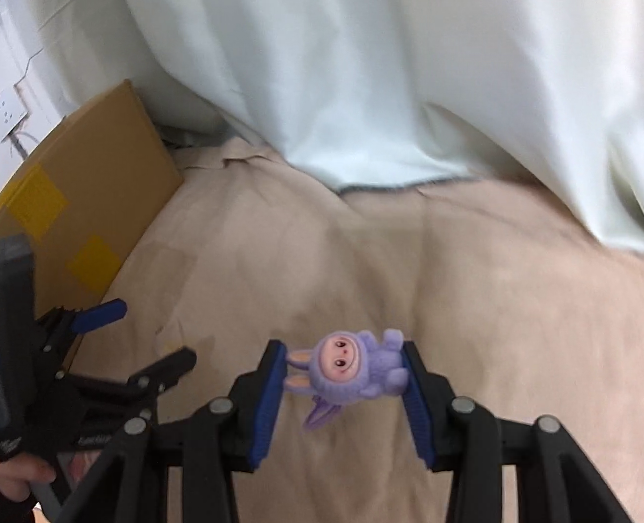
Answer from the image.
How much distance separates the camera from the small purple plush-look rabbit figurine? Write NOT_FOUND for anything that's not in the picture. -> 10.9 cm.
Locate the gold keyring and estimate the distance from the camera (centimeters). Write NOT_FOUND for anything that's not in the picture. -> NOT_FOUND
